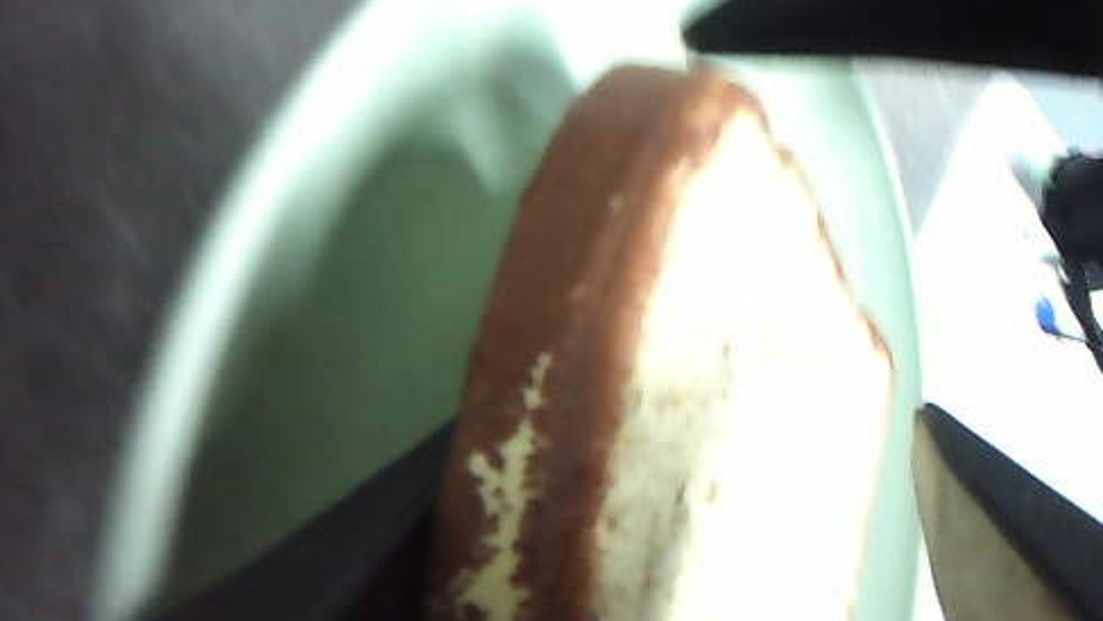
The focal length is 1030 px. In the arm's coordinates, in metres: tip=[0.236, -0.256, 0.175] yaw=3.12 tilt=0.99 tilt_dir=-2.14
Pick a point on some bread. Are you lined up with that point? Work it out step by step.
Bread: pixel (657, 492)
Spot straight below the gripper: (711, 436)
Gap right in the picture ~ -0.020 m
Gap up in the picture ~ -0.010 m
Picture right, in the arm's axes = (cos(yaw), sin(yaw)) = (cos(3.12), sin(3.12)) = (-1.000, 0.022)
Picture up, in the arm's axes = (-sin(yaw), cos(yaw)) = (-0.022, -1.000)
Move = gap right * picture right + gap up * picture up = -0.020 * (-1.000, 0.022) + (-0.010) * (-0.022, -1.000) = (0.020, 0.010) m
Target = tip + move = (0.236, -0.256) + (0.020, 0.010) = (0.256, -0.246) m
Length of the move = sqrt(0.020**2 + 0.010**2) = 0.022 m
Lined up (within 0.02 m)? 0.022 >= 0.02, so no
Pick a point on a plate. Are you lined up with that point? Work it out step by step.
Plate: pixel (311, 352)
Spot straight below the gripper: (711, 436)
Gap right in the picture ~ -0.041 m
Gap up in the picture ~ 0.008 m
Picture right, in the arm's axes = (cos(yaw), sin(yaw)) = (cos(3.12), sin(3.12)) = (-1.000, 0.022)
Picture up, in the arm's axes = (-sin(yaw), cos(yaw)) = (-0.022, -1.000)
Move = gap right * picture right + gap up * picture up = -0.041 * (-1.000, 0.022) + 0.008 * (-0.022, -1.000) = (0.041, -0.009) m
Target = tip + move = (0.236, -0.256) + (0.041, -0.009) = (0.277, -0.265) m
Length of the move = sqrt(0.041**2 + (-0.009)**2) = 0.042 m
Lined up (within 0.02 m)? 0.042 >= 0.02, so no
